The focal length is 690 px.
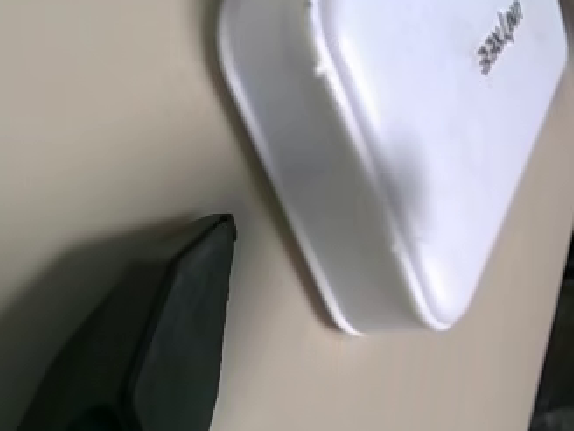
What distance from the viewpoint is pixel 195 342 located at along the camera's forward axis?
0.350ft

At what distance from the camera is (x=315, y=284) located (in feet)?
0.55

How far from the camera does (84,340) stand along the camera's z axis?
92mm

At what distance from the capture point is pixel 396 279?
0.15 m

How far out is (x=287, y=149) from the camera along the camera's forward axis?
0.477 feet

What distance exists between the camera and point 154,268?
0.338ft

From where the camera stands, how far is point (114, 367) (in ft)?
0.29
